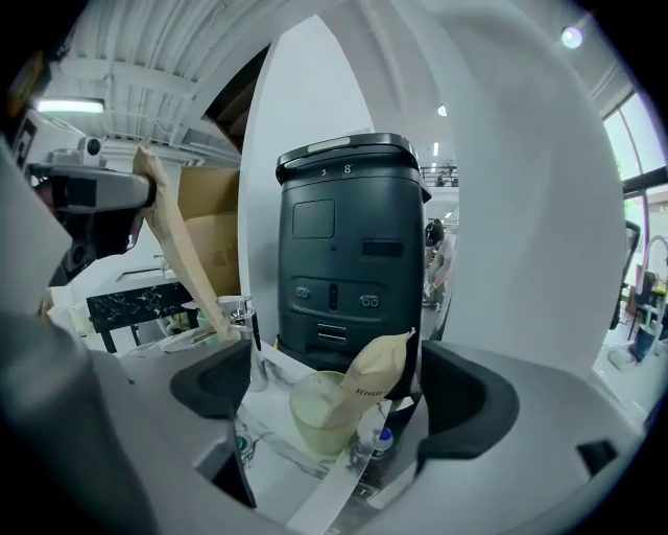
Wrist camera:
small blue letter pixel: No small blue letter in view
the point at (x=243, y=194) distance to camera (mm): 652
dark grey machine (x, y): (x=351, y=240)
